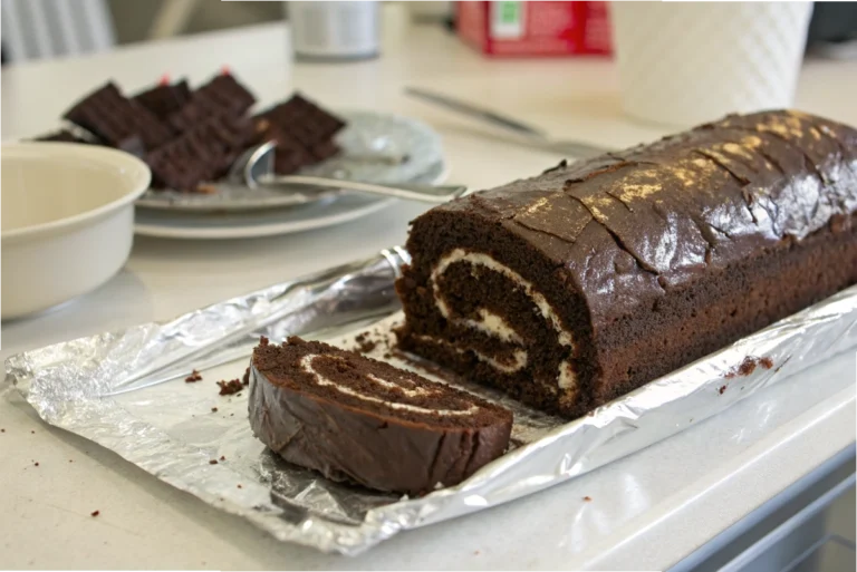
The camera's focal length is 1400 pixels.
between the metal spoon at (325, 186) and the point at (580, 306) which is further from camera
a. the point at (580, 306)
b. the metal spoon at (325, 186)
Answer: b
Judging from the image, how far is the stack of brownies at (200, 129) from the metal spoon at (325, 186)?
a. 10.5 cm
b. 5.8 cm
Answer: a
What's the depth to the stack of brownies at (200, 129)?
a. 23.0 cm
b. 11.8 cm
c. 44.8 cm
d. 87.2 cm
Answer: d
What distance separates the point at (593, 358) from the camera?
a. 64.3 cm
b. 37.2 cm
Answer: a
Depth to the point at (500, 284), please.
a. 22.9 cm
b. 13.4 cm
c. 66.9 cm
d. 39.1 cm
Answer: c
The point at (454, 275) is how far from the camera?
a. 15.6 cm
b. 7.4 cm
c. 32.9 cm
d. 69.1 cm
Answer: d
